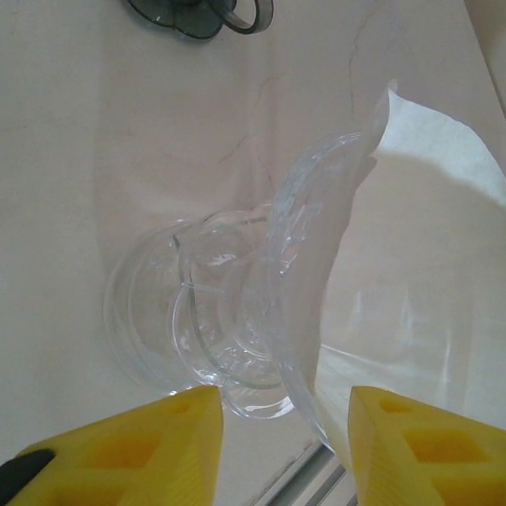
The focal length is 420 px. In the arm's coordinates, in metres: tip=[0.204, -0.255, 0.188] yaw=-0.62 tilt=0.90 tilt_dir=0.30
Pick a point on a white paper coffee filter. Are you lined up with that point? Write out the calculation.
White paper coffee filter: at (438, 274)
Going straight down, the gripper lands at: (98, 372)
Gap right in the image ≈ 0.080 m
Gap up in the image ≈ 0.038 m
Image right, in the arm's axes = (cos(yaw), sin(yaw)) = (cos(-0.62), sin(-0.62)) = (0.814, -0.581)
Image up, in the arm's axes = (-sin(yaw), cos(yaw)) = (0.581, 0.814)
Move = gap right × image right + gap up × image up = 0.080 × (0.814, -0.581) + 0.038 × (0.581, 0.814) = (0.087, -0.016) m
Target = tip + move = (0.204, -0.255) + (0.087, -0.016) = (0.291, -0.271) m
Length of the move = √(0.087² + (-0.016)²) = 0.088 m
Lined up (within 0.02 m)? 0.088 ≥ 0.02, so no
